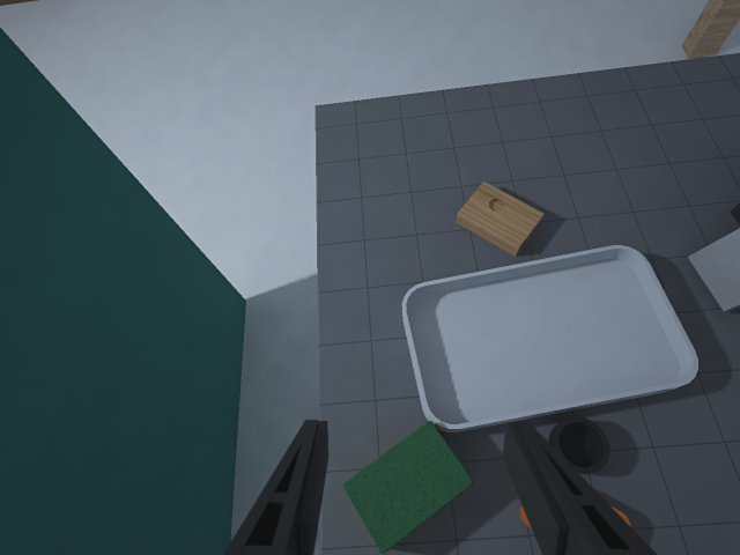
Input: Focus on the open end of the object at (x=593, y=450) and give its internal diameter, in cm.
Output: 3.5 centimetres
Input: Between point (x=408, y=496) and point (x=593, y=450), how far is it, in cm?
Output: 16.0 centimetres
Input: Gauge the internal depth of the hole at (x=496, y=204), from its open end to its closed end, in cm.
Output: 0.4 centimetres
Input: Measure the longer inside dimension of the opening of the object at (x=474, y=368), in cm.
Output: 22.6 centimetres
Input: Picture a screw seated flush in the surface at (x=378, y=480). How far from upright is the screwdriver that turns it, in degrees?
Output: 0°
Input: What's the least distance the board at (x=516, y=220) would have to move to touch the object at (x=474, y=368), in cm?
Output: 2.0 centimetres
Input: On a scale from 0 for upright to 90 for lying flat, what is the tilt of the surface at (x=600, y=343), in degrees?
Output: 90°
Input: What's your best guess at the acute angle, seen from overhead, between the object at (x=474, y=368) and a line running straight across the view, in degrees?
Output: 10°
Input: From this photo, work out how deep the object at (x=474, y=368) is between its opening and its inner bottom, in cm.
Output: 2.0 centimetres
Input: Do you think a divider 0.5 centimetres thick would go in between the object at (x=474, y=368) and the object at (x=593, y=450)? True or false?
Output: true
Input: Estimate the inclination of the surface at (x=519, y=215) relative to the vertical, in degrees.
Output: 90°
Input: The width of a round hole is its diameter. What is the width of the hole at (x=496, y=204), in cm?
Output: 1.6 centimetres
